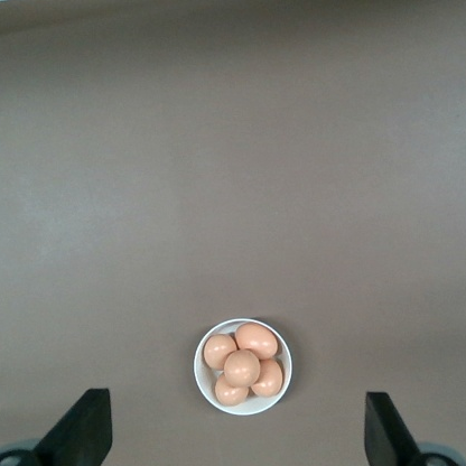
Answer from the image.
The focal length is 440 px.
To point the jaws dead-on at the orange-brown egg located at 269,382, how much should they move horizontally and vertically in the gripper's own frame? It's 1.3 centimeters to the right and 14.7 centimeters down.
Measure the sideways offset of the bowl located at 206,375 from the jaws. About 6.5 centimeters to the left, I think.
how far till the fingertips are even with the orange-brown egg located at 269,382 34.0 centimeters from the fingertips.
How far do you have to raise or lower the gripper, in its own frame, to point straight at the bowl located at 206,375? The up/down move of the end effector in its own frame that lines it up with the bowl located at 206,375 is 14.7 centimeters down.
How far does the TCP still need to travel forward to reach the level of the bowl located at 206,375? Estimated 35.9 centimeters.
